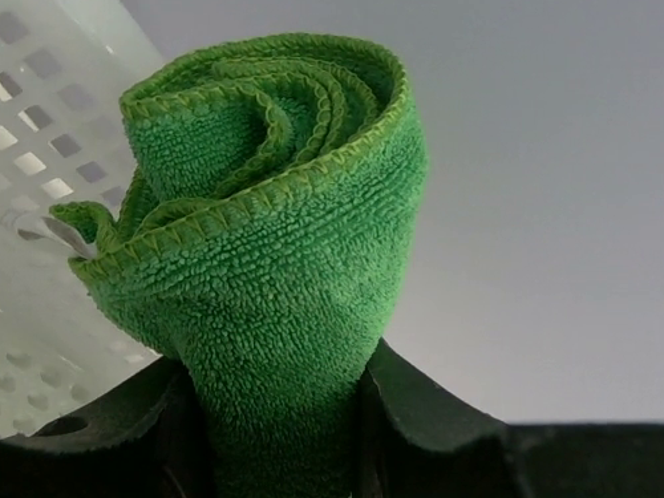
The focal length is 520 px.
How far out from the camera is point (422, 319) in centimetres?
25.1

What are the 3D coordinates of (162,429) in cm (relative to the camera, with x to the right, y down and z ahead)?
(-2.5, 2.6, 7.5)

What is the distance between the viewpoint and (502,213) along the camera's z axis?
0.193m

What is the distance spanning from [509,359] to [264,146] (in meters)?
0.203

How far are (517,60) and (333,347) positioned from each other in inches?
4.36

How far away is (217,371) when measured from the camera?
87mm

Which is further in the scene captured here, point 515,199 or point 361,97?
point 515,199

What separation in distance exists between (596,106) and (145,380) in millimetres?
146

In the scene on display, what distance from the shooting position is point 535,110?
0.162 m

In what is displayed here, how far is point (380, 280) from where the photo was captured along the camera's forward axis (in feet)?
0.298

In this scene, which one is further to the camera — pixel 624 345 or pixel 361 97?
pixel 624 345

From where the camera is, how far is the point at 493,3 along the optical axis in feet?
0.469

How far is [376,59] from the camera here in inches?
4.05

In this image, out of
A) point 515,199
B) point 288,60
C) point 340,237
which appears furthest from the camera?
point 515,199

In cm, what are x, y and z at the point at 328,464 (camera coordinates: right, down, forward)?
(-0.1, 4.1, 10.1)

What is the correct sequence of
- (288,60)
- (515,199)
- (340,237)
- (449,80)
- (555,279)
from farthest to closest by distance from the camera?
(555,279) → (515,199) → (449,80) → (288,60) → (340,237)

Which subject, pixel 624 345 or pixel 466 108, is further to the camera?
pixel 624 345

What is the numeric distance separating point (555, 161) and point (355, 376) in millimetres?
116

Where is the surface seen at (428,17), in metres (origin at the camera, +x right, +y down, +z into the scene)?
(0.028, -0.068, 0.150)

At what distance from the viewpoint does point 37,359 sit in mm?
192

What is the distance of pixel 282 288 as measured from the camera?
8.0cm

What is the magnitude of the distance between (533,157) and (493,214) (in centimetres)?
2.9
